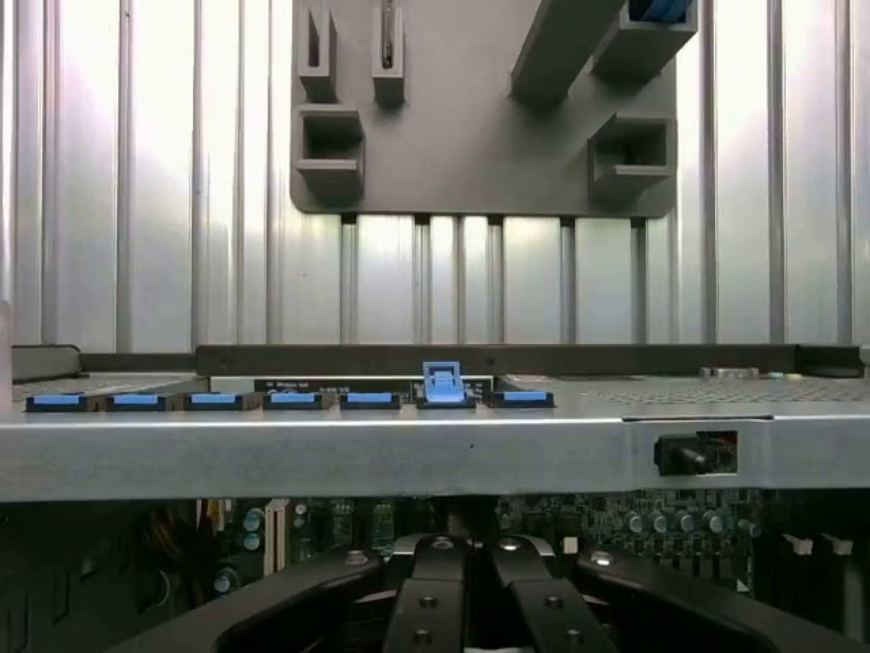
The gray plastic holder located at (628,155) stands 4.4 centimetres high.
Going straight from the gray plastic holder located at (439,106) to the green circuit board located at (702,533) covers 26.1 centimetres.
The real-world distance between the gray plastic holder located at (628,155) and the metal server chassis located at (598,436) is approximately 20.7 centimetres.
